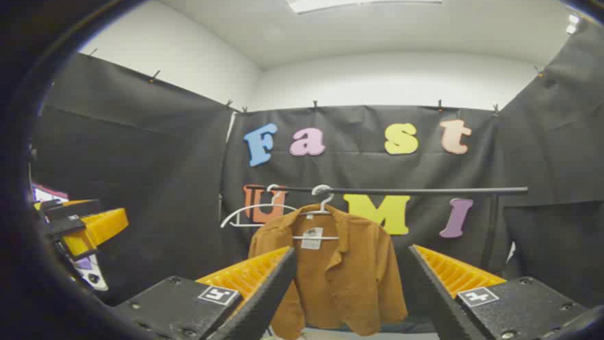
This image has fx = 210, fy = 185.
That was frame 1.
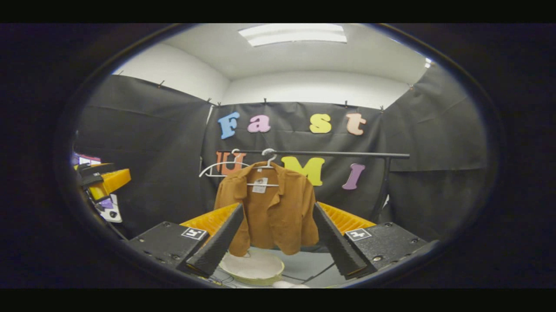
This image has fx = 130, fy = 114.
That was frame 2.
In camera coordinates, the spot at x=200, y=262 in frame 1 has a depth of 1065 mm.
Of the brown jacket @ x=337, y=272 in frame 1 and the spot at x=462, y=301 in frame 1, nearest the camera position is the spot at x=462, y=301 in frame 1.
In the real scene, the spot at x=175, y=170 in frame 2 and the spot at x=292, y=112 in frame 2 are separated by 1275 mm, point to point.
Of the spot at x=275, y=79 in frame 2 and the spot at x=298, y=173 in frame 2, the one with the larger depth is the spot at x=275, y=79 in frame 2.
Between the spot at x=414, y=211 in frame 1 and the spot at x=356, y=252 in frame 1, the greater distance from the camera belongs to the spot at x=414, y=211 in frame 1.
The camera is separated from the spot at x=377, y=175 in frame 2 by 855 mm.
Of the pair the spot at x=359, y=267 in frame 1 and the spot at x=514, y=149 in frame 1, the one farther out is the spot at x=514, y=149 in frame 1.
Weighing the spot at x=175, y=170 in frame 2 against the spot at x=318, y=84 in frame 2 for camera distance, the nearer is the spot at x=175, y=170 in frame 2.
